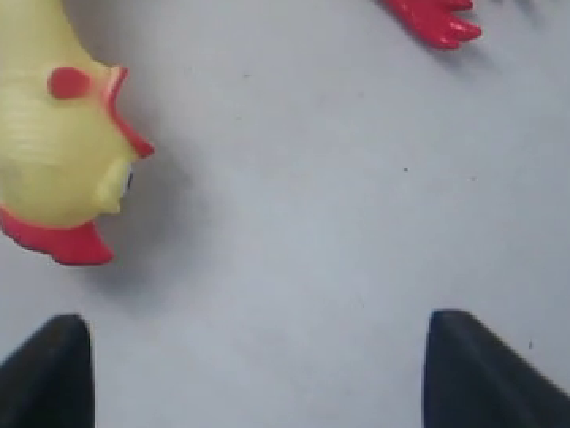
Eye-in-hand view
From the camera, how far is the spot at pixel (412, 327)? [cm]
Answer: approx. 34.2 centimeters
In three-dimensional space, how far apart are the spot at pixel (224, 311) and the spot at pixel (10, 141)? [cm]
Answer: approx. 11.5 centimeters
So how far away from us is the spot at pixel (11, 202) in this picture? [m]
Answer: approx. 0.274 meters
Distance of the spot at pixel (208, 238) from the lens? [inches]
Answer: approx. 12.9 inches
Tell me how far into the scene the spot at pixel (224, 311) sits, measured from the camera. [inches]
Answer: approx. 13.0 inches
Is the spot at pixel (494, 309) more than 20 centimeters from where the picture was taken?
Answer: yes
